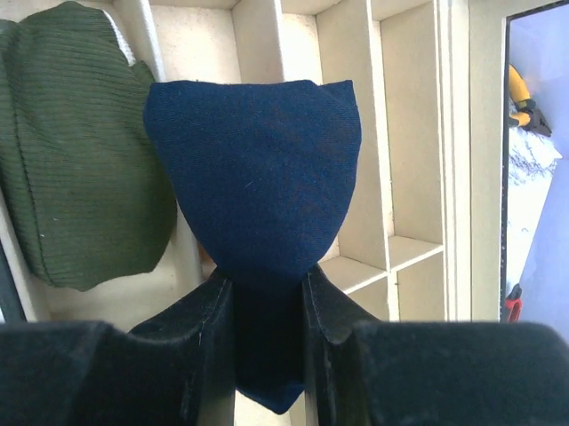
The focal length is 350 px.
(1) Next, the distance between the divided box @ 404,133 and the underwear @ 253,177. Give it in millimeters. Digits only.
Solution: 181
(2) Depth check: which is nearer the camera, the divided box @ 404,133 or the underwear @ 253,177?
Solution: underwear
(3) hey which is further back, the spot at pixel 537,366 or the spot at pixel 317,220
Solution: spot at pixel 317,220
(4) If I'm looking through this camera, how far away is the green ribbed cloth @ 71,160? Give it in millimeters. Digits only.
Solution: 118
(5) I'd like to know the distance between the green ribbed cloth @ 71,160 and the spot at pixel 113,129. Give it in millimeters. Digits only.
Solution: 18
